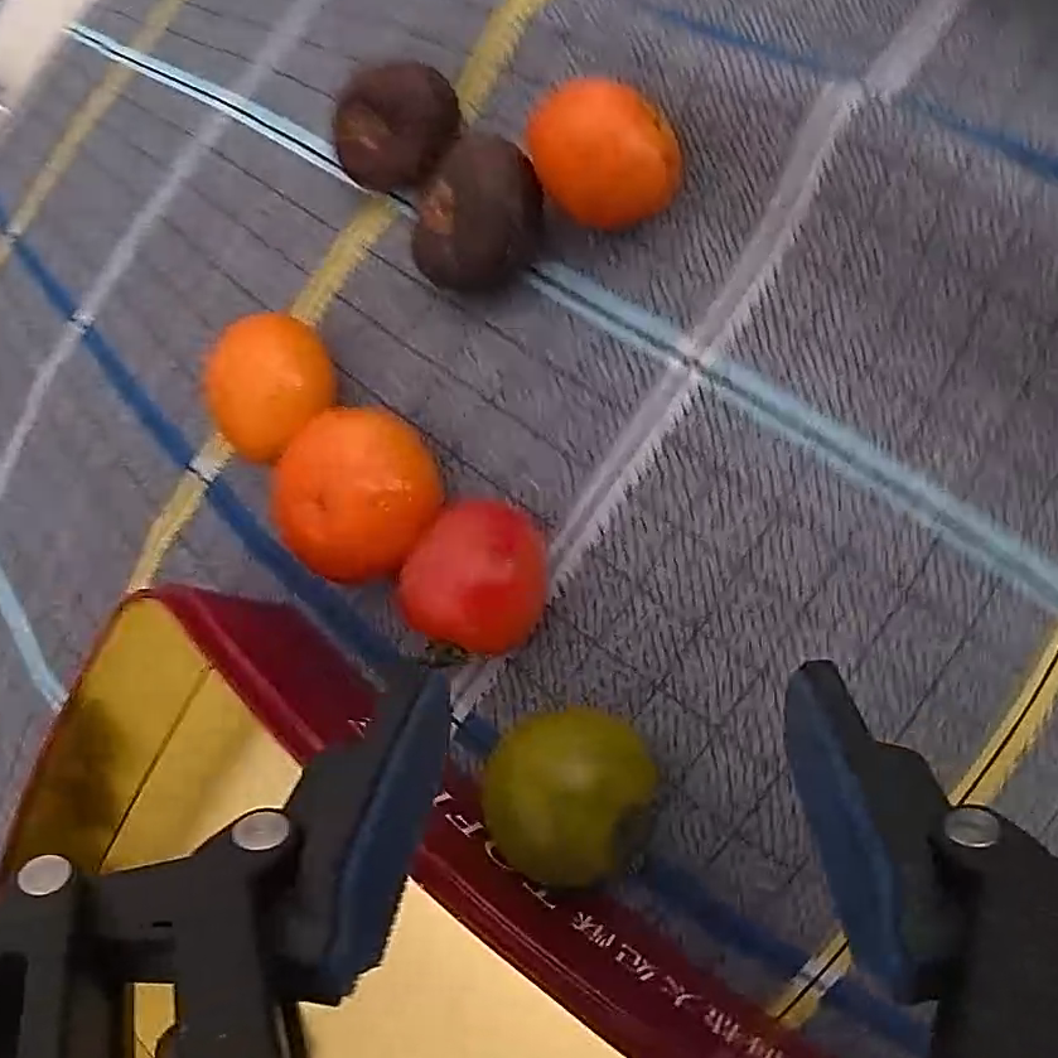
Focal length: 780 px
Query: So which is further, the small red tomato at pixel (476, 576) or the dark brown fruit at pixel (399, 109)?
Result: Given the small red tomato at pixel (476, 576) and the dark brown fruit at pixel (399, 109), the farther one from the lens is the dark brown fruit.
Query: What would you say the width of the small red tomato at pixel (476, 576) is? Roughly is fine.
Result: The width of the small red tomato at pixel (476, 576) is 0.03 meters.
